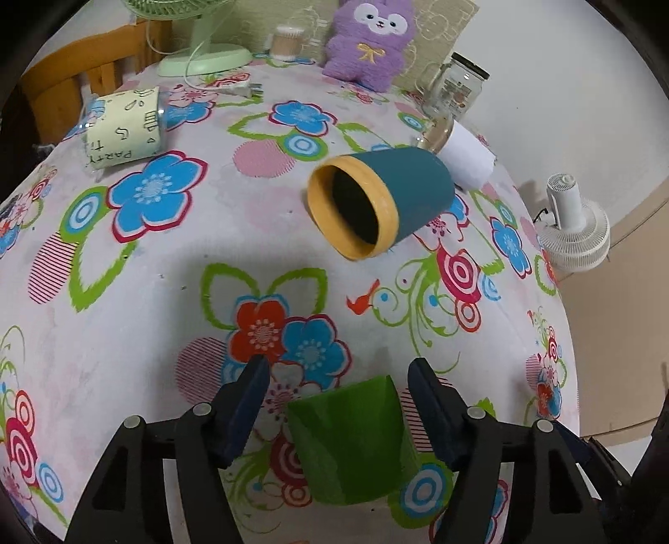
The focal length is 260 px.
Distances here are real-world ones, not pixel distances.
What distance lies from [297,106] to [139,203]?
209mm

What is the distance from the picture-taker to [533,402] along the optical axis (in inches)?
6.82

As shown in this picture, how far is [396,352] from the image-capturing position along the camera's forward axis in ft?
0.503

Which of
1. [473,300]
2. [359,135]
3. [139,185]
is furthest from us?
[359,135]

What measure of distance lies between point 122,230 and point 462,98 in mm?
489

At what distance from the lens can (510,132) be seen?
45.7 centimetres

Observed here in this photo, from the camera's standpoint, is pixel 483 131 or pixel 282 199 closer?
pixel 282 199

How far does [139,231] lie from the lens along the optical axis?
5.15 inches

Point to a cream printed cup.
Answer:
[123, 130]

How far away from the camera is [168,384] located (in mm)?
106

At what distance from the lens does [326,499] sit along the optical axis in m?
0.088

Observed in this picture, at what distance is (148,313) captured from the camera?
0.116 meters

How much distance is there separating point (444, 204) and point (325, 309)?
0.397ft

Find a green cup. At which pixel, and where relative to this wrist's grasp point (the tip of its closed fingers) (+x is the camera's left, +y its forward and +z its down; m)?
(356,444), offset (-0.009, -0.035, 0.030)

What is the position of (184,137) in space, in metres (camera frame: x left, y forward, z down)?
(0.140, 0.174, -0.142)

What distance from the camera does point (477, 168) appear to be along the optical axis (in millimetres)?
221

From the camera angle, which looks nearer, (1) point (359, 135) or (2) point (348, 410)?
(2) point (348, 410)

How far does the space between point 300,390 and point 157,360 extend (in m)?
0.079

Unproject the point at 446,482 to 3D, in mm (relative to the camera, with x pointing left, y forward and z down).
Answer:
(-73, 124, 127)
